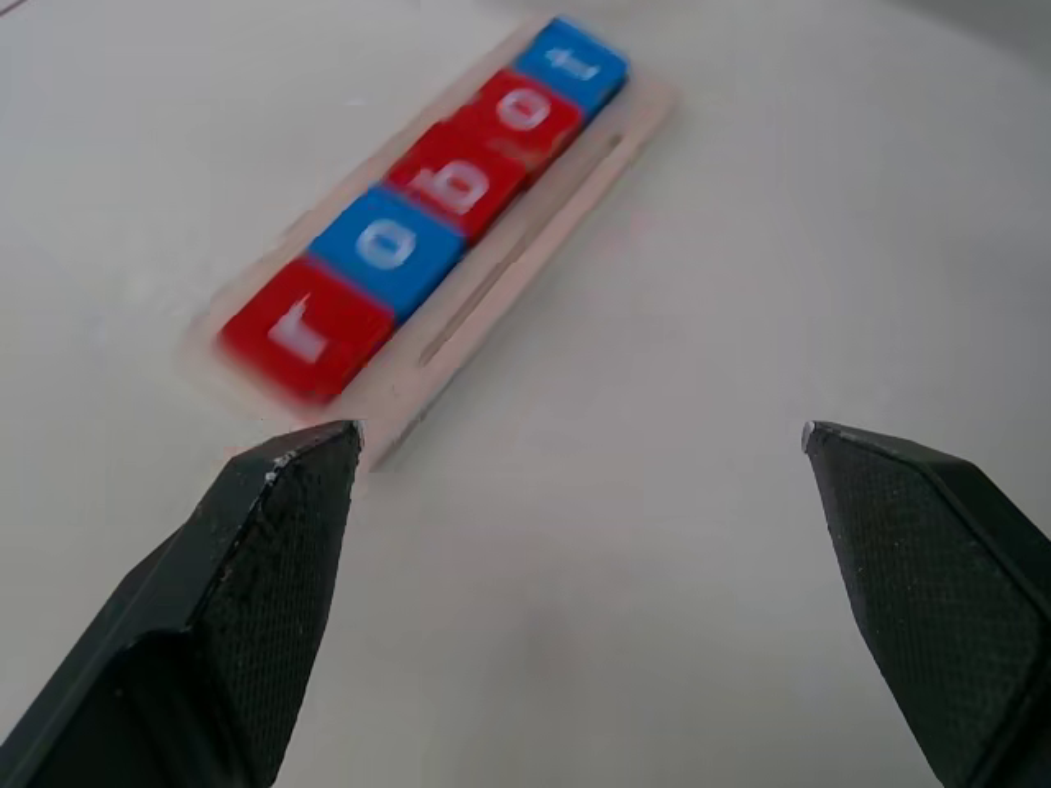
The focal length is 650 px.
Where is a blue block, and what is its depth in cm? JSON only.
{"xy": [385, 245], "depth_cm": 17.5}
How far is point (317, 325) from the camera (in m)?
0.16
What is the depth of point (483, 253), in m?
0.19
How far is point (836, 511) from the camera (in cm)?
9.3
